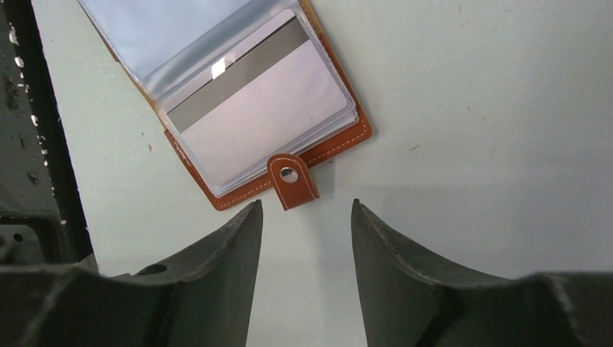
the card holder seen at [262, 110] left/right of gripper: Left
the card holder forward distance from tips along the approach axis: 5 cm
